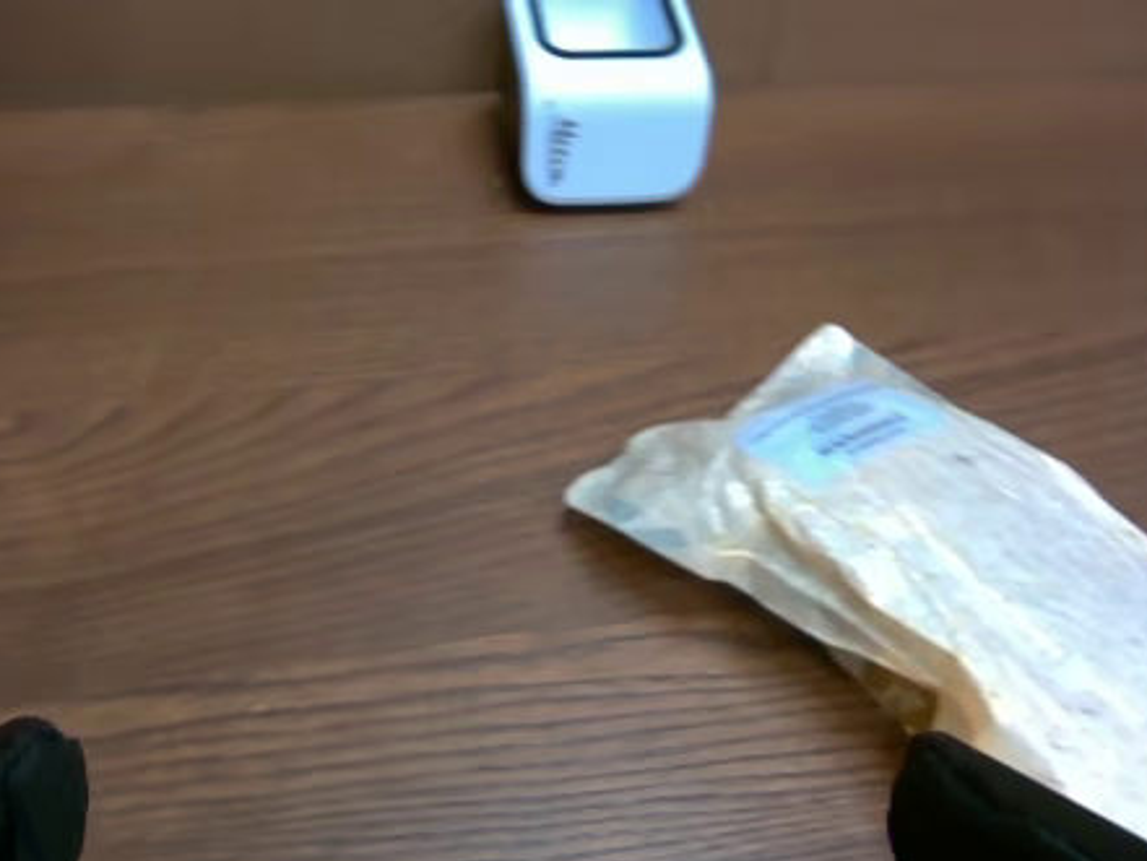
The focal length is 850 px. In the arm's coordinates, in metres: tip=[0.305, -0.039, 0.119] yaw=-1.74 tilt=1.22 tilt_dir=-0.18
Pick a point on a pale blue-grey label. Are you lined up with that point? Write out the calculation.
Pale blue-grey label: at (828, 430)
Going straight down, the gripper lands: below the picture
Error right in the picture ≈ 0.109 m
Error up in the picture ≈ 0.146 m
Picture right, in the arm's axes = (cos(yaw), sin(yaw)) = (cos(-1.74), sin(-1.74)) = (-0.168, -0.986)
Picture up, in the arm's axes = (-sin(yaw), cos(yaw)) = (0.986, -0.168)
Move = error right × picture right + error up × picture up = 0.109 × (-0.168, -0.986) + 0.146 × (0.986, -0.168) = (0.126, -0.132) m
Goal = tip + move = (0.305, -0.039) + (0.126, -0.132) = (0.431, -0.171) m
Length of the move = √(0.126² + (-0.132)²) = 0.182 m
Lined up (within 0.02 m)? 0.182 ≥ 0.02, so no
